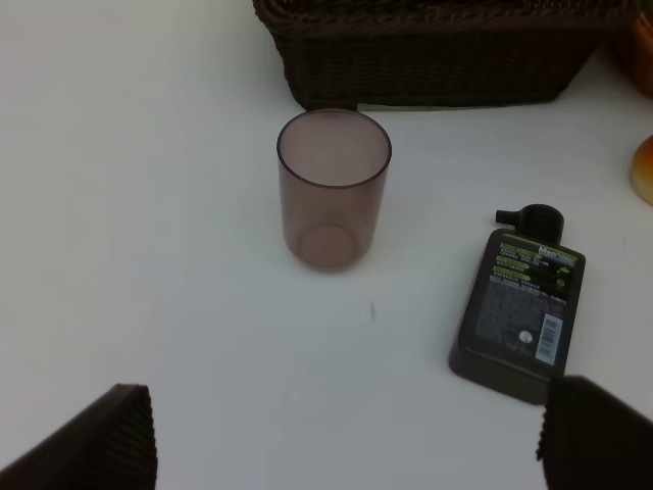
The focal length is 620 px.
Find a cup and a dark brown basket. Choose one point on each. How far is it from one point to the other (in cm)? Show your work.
Cup: at (334, 152), depth ≈ 41.4 cm
Dark brown basket: at (452, 53), depth ≈ 47.6 cm
Gap in the image plane ≈ 12.4 cm
Depth gap = 47.6 − 41.4 = 6.2 cm
Distance = √(gap in the image plane² + depth gap²) = √(12.4² + 6.2²) = 13.9 cm
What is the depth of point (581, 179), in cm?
49.9
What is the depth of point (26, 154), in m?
0.48
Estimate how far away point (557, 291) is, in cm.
39.6
